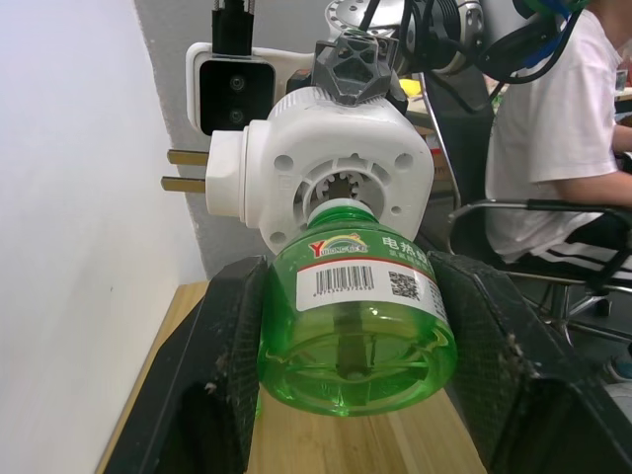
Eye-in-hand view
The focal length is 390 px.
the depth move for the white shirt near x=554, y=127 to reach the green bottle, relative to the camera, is closer
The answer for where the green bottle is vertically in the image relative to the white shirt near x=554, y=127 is down.
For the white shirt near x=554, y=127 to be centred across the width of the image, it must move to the left.
